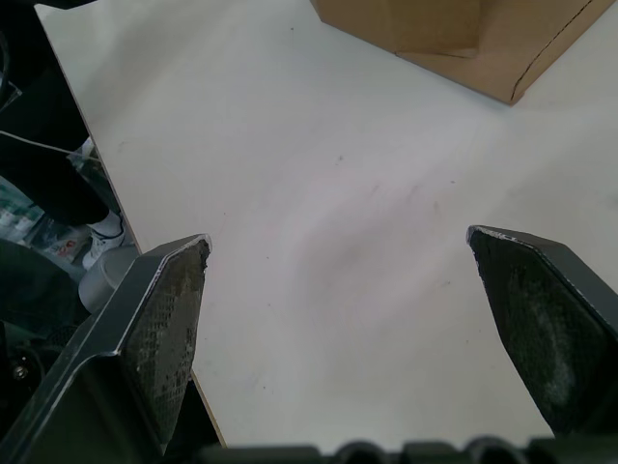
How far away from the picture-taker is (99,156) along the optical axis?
26.8 cm

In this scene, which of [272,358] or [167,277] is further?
[272,358]

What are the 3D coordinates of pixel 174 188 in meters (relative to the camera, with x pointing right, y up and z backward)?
(-0.078, 0.024, -0.218)

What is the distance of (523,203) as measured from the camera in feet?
0.437

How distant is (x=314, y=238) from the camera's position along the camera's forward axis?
16.4 centimetres

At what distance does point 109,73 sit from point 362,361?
0.327m

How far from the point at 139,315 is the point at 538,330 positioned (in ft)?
0.241

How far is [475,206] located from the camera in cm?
14.1

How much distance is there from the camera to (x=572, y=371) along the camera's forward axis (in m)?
0.065

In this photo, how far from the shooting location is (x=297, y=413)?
13.2cm

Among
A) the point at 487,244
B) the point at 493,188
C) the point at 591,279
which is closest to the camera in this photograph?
the point at 591,279

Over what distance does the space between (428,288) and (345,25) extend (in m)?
0.163

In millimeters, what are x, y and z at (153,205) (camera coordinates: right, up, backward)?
(-91, 14, -218)

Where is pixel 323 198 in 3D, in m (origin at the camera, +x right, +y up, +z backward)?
(0.006, 0.014, -0.172)

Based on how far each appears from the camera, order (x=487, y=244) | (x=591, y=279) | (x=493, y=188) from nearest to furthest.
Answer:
(x=591, y=279) < (x=487, y=244) < (x=493, y=188)

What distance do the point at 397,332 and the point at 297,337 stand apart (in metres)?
0.038

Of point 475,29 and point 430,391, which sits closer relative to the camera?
point 430,391

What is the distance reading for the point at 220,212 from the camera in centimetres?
19.4

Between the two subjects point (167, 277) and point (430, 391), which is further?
point (430, 391)

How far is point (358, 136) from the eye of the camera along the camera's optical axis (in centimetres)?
18.1

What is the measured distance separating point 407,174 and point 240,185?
3.38 inches

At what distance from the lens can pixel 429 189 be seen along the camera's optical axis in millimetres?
153

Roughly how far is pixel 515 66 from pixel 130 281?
0.565 ft
